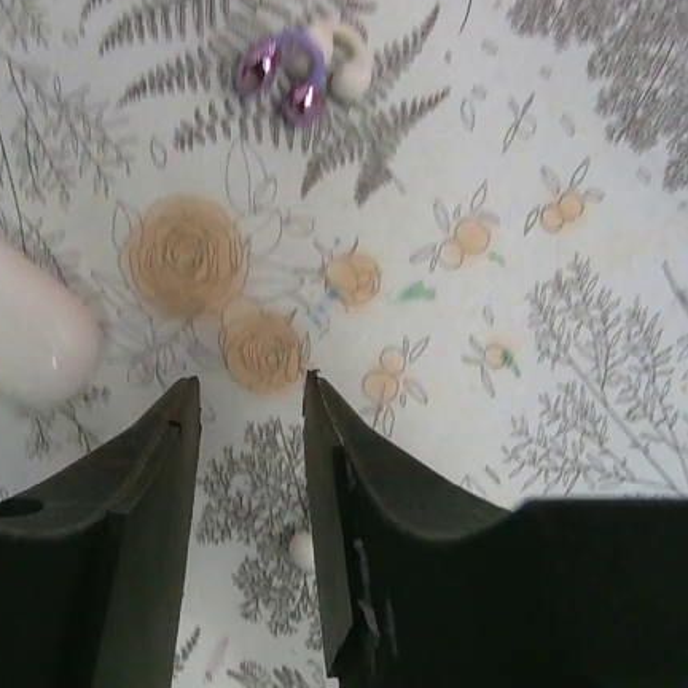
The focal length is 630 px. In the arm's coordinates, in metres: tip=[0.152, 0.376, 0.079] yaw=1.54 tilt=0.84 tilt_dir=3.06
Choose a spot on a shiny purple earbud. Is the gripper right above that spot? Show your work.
Shiny purple earbud: pixel (258, 66)
Where the gripper would land: (244, 361)
Gap right in the image ≈ 0.005 m
Gap up in the image ≈ 0.095 m
Image right, in the arm's axes = (cos(yaw), sin(yaw)) = (cos(1.54), sin(1.54)) = (0.031, 1.000)
Image up, in the arm's axes = (-sin(yaw), cos(yaw)) = (-1.000, 0.031)
Move = gap right * image right + gap up * image up = 0.005 * (0.031, 1.000) + 0.095 * (-1.000, 0.031) = (-0.095, 0.008) m
New position = tip + move = (0.152, 0.376) + (-0.095, 0.008) = (0.057, 0.384) m
Length of the move = sqrt((-0.095)^2 + 0.008^2) = 0.095 m
Lined up (within 0.02 m)? 0.095 >= 0.02, so no
